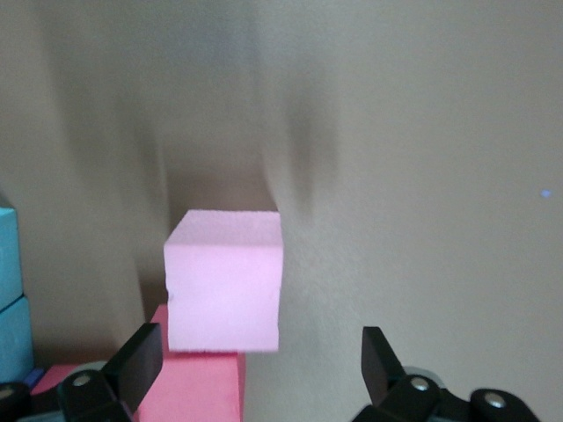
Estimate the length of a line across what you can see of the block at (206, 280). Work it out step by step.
Physical size ~ 5.4 cm
Endpoints: (166, 280), (281, 280)
Size in pixels = 281 - 166 = 115 px
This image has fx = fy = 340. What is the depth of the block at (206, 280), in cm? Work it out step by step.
Distance from the camera = focal length * physical size / size in pixels = 340 * 5.4 / 115 = 16.0 cm
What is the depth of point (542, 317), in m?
0.26
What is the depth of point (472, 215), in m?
0.23
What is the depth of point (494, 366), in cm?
27.1
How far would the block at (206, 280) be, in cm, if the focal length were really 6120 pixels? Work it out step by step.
Distance from the camera = focal length * physical size / size in pixels = 6120 * 5.4 / 115 = 287.4 cm
